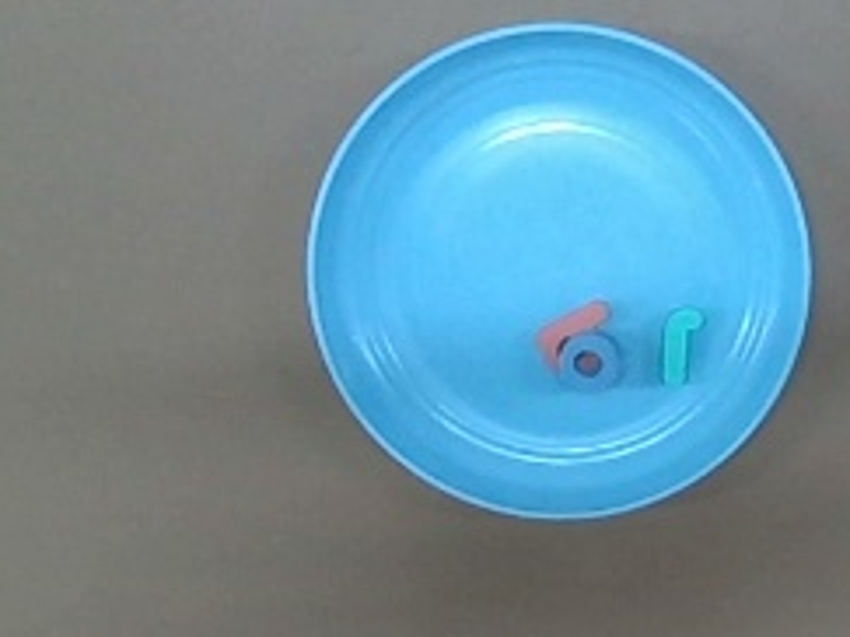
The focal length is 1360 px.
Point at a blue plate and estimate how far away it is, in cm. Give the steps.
Location: (561, 271)
Endpoints: (309, 271), (809, 271)
Span in the image = 809 − 309 = 500 px
Real span ≈ 19.6 cm
Depth = focal length × real span ÷ span in the image = 1360 × 19.6 ÷ 500 = 53.3 cm
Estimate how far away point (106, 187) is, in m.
0.547
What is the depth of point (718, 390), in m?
0.550
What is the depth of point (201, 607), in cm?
57.9
